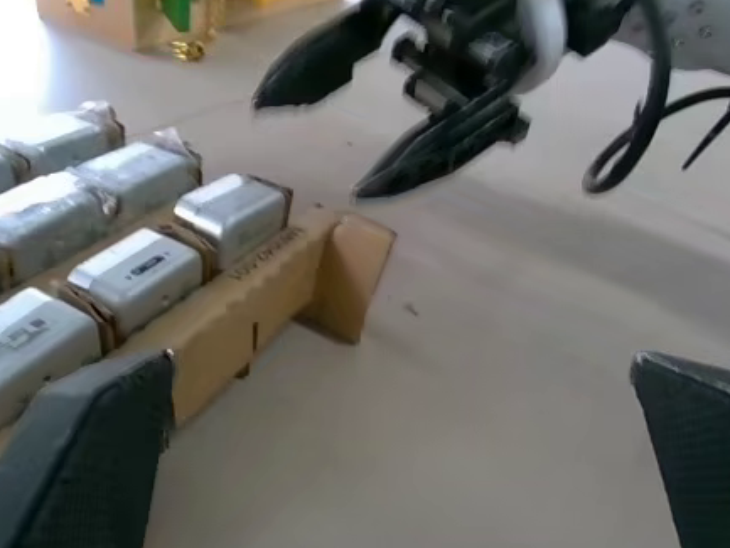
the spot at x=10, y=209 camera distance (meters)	0.217
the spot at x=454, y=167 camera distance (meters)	0.279
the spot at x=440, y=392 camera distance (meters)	0.250
